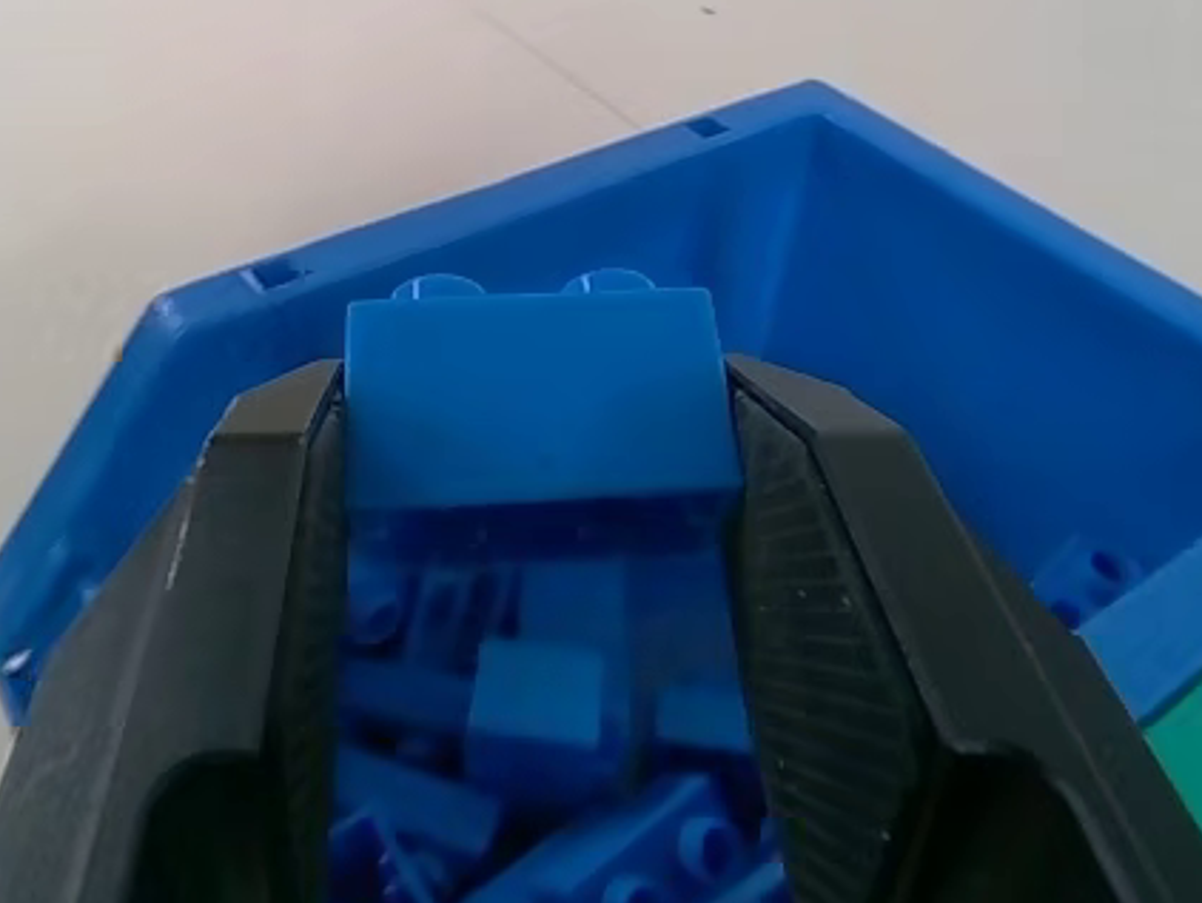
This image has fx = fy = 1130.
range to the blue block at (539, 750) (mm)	164
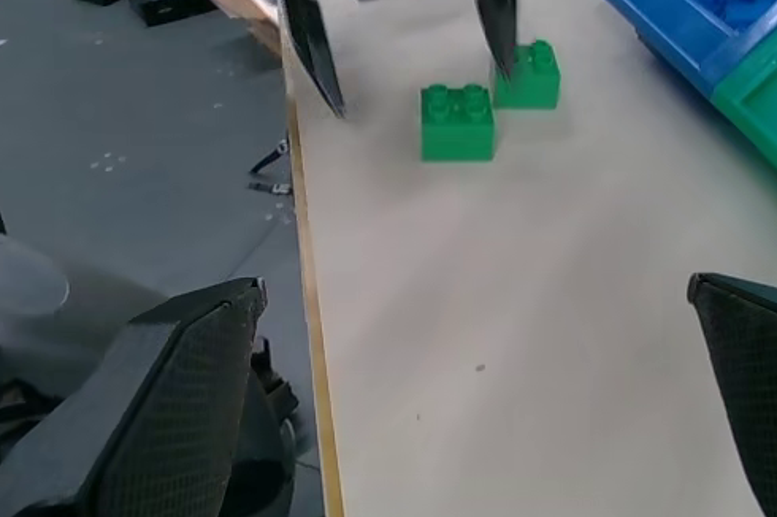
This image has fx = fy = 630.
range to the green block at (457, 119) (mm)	271
